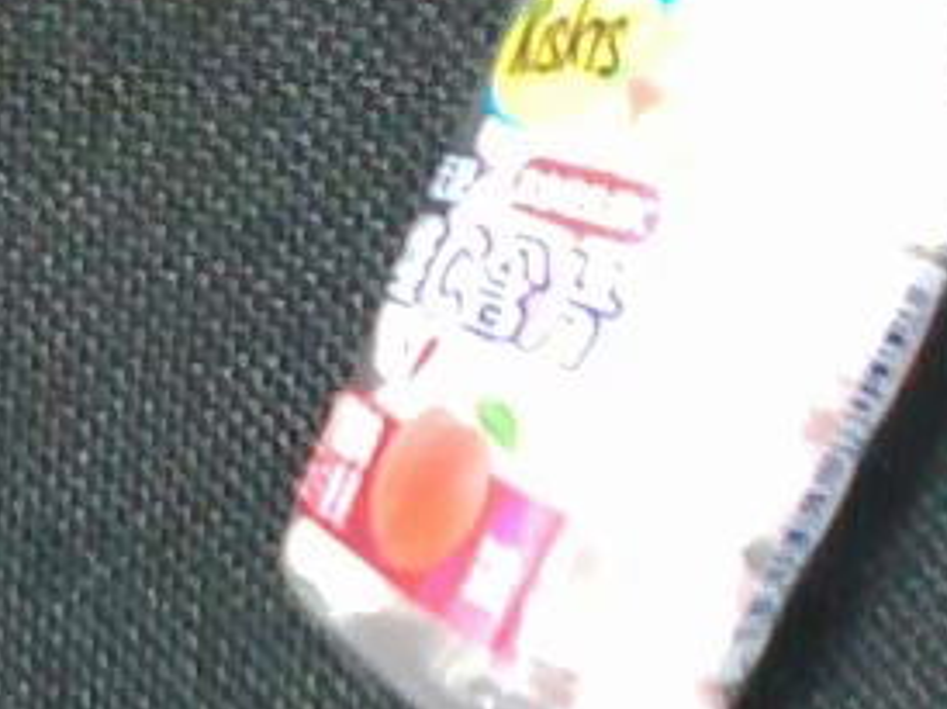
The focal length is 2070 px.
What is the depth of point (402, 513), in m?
0.159
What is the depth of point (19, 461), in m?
0.186
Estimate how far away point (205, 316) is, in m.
0.183
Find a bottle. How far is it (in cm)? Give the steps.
Location: (758, 108)
Opposite edges: (477, 98), (926, 327)
Apparent span = sqrt((926 - 477)^2 + (327 - 98)^2) = 504 px
True span ≈ 3.8 cm
Distance from the camera = focal length * true span / apparent span = 2070 * 3.8 / 504 = 15.6 cm
